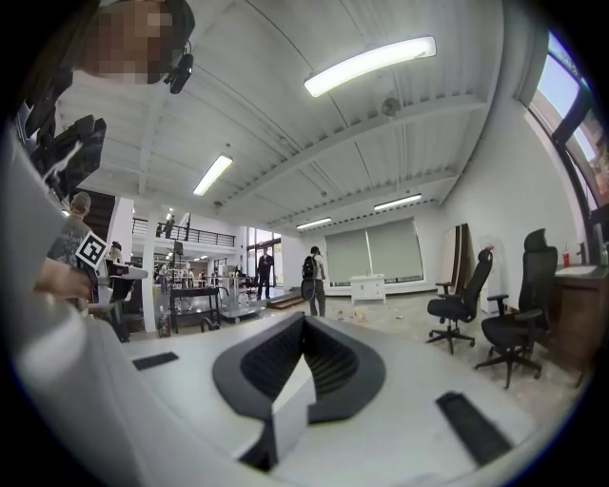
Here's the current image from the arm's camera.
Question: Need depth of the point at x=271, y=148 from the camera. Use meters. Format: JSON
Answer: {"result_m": 1.90}

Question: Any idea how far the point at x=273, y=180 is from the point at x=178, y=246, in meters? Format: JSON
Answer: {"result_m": 3.44}

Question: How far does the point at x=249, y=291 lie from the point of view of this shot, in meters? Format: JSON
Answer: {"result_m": 5.54}

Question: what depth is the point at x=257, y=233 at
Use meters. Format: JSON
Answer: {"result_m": 6.23}

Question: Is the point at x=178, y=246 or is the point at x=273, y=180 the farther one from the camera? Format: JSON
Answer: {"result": "point at x=178, y=246"}

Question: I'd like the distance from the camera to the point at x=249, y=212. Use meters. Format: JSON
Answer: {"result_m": 4.14}

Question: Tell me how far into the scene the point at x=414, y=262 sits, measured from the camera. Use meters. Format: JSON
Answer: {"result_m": 4.15}

